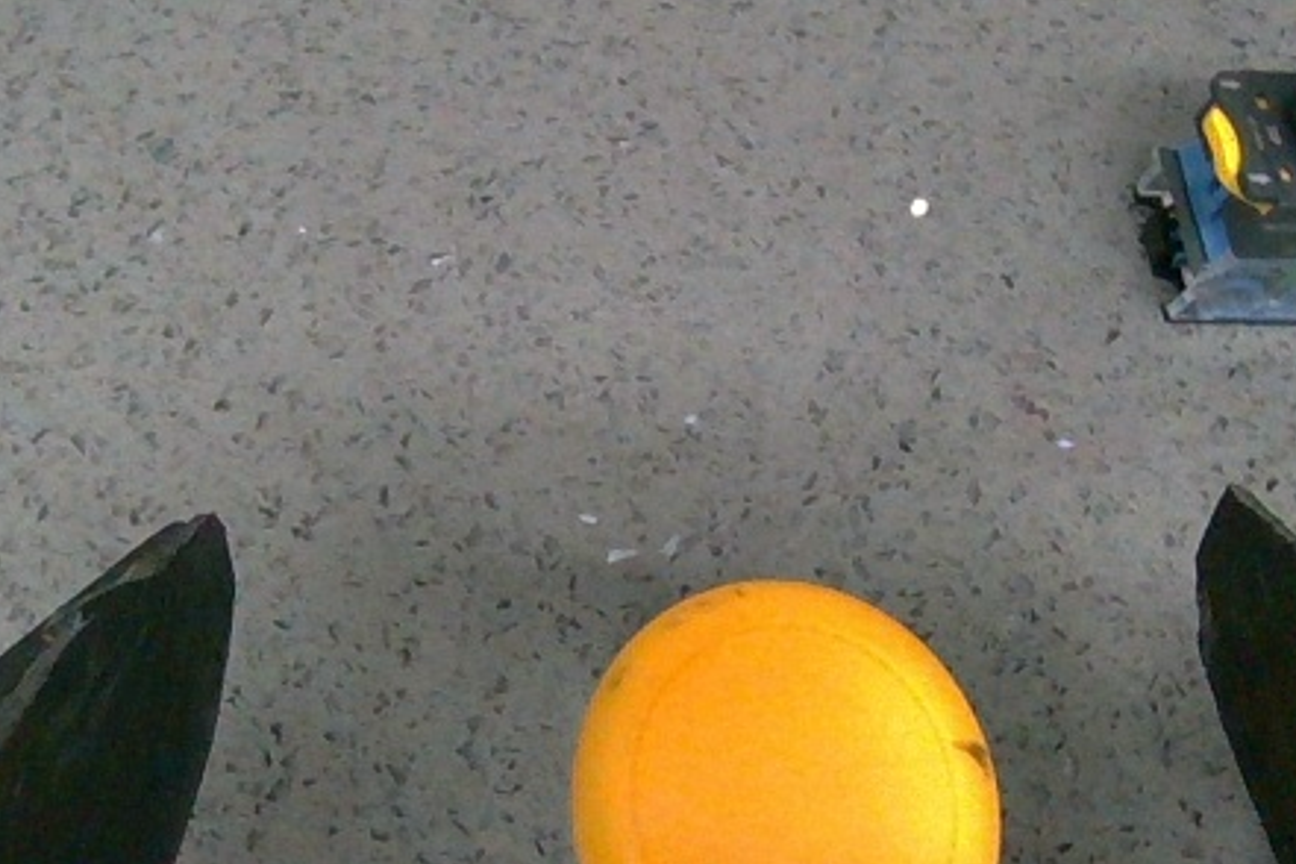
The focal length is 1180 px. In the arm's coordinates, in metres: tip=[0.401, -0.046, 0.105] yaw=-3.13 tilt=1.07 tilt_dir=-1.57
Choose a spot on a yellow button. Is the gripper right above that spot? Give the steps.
Yellow button: pixel (792, 780)
Going straight down, the gripper lands at: (678, 571)
Gap right in the image ≈ 0.009 m
Gap up in the image ≈ -0.019 m
Image right, in the arm's axes = (cos(yaw), sin(yaw)) = (cos(-3.13), sin(-3.13)) = (-1.000, -0.012)
Image up, in the arm's axes = (-sin(yaw), cos(yaw)) = (0.012, -1.000)
Move = gap right × image right + gap up × image up = 0.009 × (-1.000, -0.012) + (-0.019) × (0.012, -1.000) = (-0.009, 0.019) m
Target = tip + move = (0.401, -0.046) + (-0.009, 0.019) = (0.392, -0.027) m
Length of the move = √((-0.009)² + 0.019²) = 0.021 m
Lined up (within 0.02 m)? 0.021 ≥ 0.02, so no
